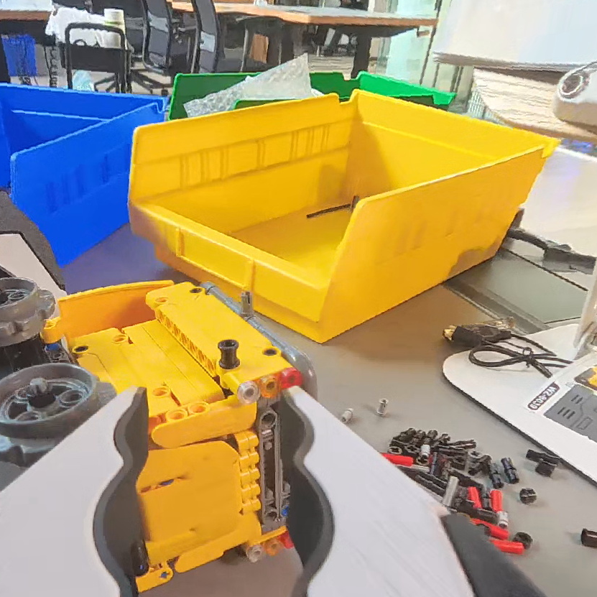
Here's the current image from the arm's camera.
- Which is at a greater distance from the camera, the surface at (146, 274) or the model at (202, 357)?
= surface at (146, 274)
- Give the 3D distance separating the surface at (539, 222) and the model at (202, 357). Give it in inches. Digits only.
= 127
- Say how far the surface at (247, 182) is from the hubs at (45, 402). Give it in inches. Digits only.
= 18
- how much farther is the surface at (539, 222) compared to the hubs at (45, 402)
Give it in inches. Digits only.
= 120
